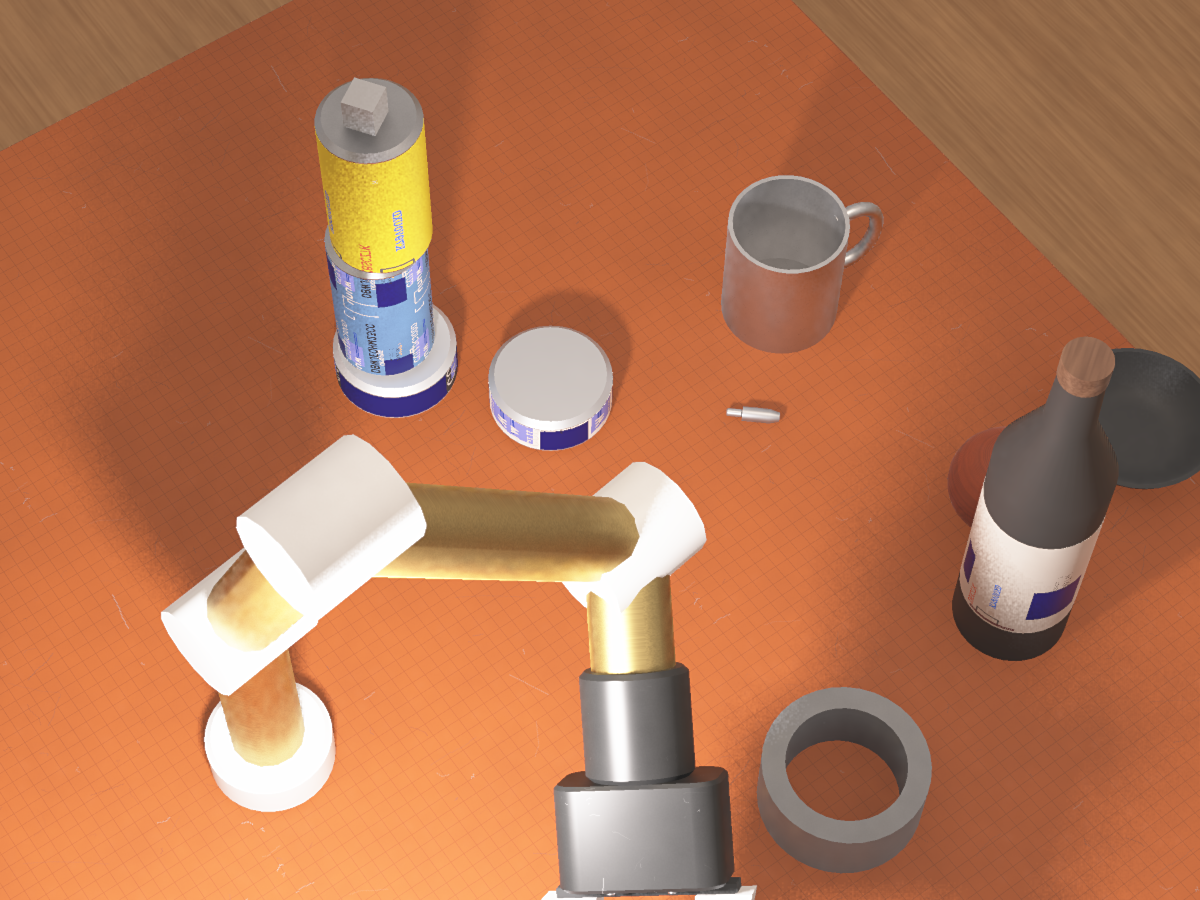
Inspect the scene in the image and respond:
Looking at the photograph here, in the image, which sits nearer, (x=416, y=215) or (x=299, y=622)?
(x=299, y=622)

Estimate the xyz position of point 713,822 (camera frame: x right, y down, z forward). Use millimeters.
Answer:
(61, 201, 1366)

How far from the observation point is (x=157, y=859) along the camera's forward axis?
1.579 meters

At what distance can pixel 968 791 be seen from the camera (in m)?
1.607

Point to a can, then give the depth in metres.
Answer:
(376,182), 1.534 metres

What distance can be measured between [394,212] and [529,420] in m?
0.208

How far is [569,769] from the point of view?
161.3cm

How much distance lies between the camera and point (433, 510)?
1.228 m

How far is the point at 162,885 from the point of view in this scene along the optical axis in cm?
157.0

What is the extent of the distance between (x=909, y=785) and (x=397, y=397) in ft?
1.442

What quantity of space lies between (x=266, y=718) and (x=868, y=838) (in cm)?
37.1

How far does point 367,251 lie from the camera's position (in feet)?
5.235

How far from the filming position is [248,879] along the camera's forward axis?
5.158 ft

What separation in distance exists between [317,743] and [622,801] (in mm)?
285

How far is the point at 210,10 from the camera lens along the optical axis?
2937 mm

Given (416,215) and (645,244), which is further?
(645,244)

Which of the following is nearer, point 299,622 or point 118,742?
point 299,622

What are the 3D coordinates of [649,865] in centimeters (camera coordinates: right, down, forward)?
(2.7, 22.4, 136.8)
